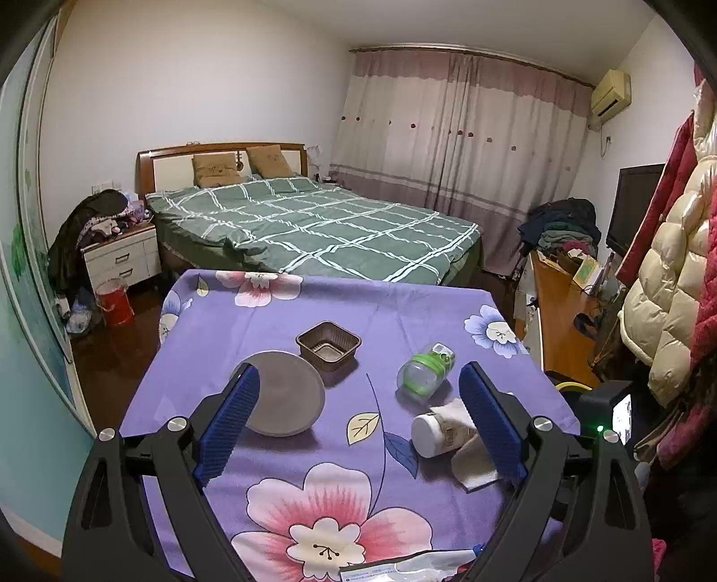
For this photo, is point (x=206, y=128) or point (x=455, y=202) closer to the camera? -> point (x=206, y=128)
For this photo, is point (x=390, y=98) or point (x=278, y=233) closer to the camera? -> point (x=278, y=233)
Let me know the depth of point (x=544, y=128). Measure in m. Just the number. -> 2.00
